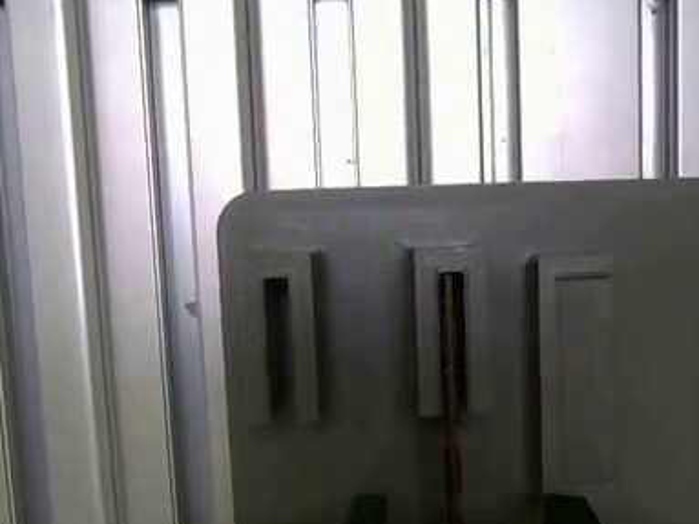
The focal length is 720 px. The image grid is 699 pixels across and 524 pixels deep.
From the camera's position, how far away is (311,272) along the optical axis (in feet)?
0.517

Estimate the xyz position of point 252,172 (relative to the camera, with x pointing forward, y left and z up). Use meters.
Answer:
(0.179, 0.023, 0.021)

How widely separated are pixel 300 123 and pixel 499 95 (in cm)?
4.9

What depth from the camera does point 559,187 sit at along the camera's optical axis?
0.549 ft

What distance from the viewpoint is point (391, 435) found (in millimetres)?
169

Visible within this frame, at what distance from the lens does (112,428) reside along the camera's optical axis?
0.593 feet

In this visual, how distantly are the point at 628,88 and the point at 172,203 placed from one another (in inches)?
4.51

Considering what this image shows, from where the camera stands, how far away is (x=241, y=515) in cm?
17.2

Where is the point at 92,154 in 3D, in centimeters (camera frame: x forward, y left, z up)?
(18.1, 6.1, 2.5)

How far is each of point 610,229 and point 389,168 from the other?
0.054 meters

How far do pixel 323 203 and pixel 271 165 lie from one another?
1.9cm

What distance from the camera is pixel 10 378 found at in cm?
18.2

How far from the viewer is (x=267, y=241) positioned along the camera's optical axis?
0.167 metres

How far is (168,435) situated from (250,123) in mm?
79

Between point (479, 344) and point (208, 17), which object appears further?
point (208, 17)

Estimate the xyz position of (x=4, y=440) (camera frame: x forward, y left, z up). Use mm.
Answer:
(181, 85, -44)

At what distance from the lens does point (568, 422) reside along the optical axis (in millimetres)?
161

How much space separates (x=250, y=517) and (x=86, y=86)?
11.0 centimetres

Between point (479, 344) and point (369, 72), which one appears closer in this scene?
point (479, 344)

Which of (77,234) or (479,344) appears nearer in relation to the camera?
(479,344)

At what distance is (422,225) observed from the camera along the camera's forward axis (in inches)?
6.57
